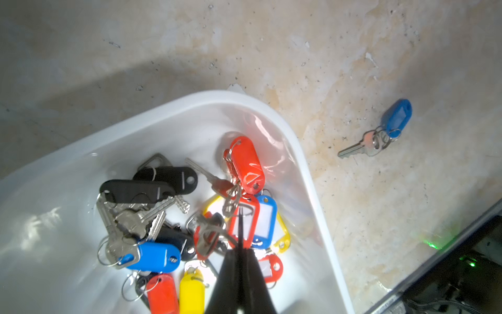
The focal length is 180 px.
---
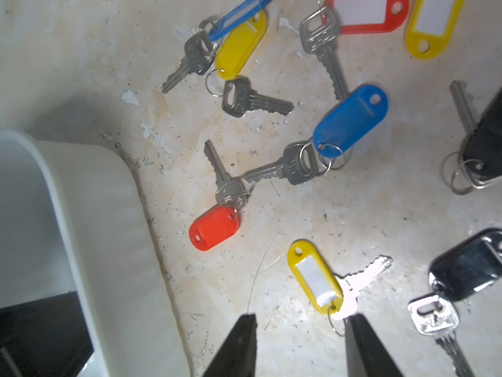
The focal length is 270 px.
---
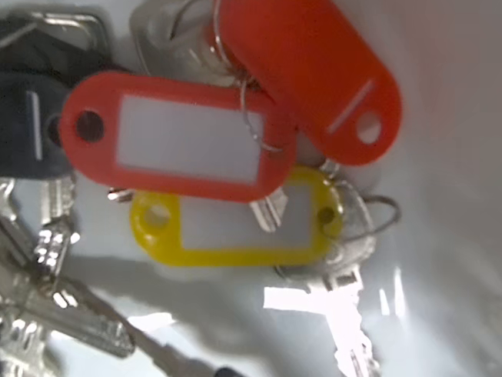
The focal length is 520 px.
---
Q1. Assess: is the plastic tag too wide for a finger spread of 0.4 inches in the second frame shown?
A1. yes

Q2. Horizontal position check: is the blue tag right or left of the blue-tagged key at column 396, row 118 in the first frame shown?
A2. left

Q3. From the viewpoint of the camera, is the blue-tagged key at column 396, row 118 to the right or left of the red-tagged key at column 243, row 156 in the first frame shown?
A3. right

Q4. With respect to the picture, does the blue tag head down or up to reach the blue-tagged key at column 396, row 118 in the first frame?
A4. up

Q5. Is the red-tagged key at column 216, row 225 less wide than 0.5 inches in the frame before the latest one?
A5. no

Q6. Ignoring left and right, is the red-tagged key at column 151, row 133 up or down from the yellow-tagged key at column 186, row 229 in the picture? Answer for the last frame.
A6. up

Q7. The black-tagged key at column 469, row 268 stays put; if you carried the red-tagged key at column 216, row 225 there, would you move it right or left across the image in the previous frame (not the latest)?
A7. right

